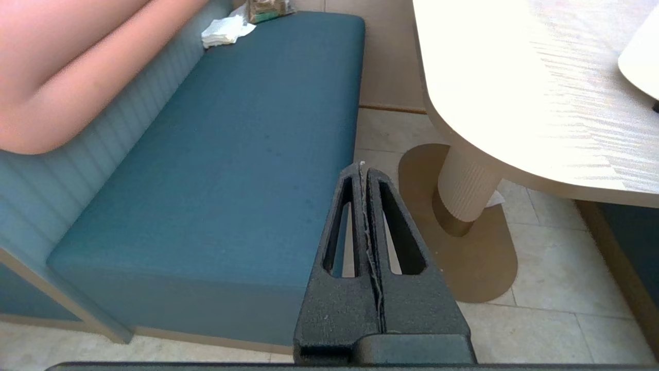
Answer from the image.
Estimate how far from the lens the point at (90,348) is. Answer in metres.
0.895 m.

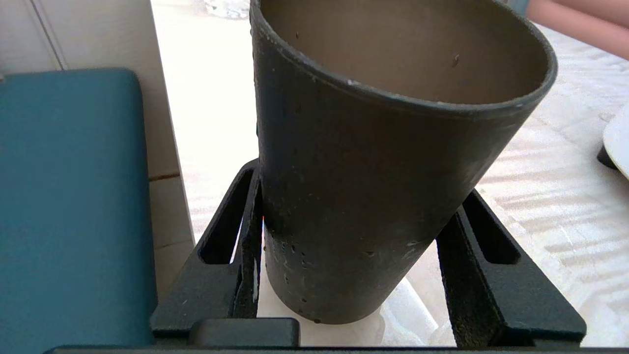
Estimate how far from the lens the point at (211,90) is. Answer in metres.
0.281 m.

